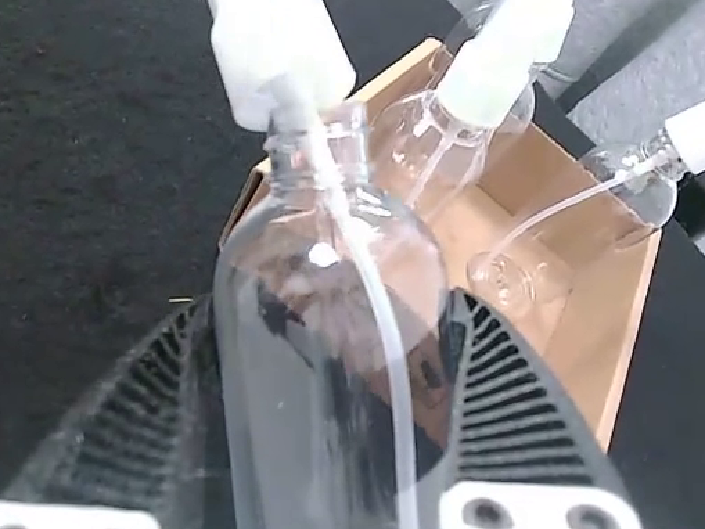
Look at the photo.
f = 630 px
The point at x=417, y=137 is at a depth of 0.220 m.
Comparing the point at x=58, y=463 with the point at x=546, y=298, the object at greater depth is the point at x=546, y=298.
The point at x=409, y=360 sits 0.114 m from the camera.
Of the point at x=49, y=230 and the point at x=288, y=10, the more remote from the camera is the point at x=49, y=230.
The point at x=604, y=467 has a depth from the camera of 0.088 m.
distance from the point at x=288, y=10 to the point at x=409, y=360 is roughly 0.063 m
